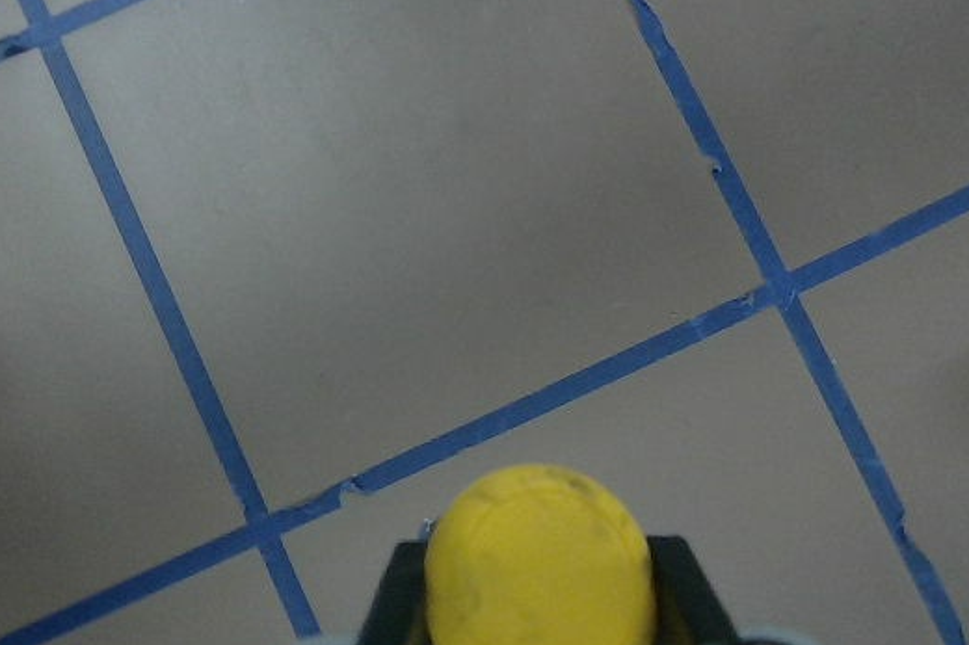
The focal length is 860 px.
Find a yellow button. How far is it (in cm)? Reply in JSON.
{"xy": [540, 595], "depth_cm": 13.7}
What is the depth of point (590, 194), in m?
0.37
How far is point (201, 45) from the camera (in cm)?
38.2
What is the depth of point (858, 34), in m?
0.37
